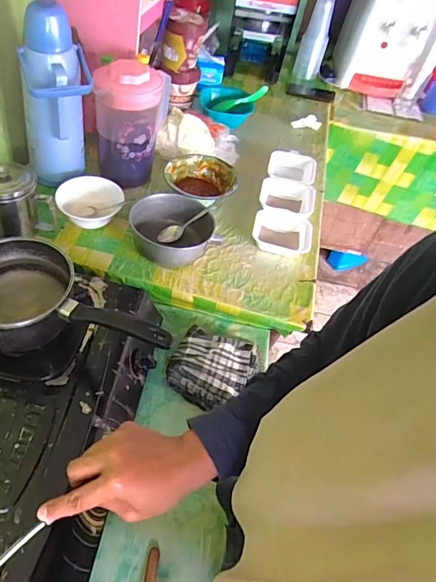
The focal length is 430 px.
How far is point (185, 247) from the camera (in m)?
0.923
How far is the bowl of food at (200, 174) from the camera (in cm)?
108.3
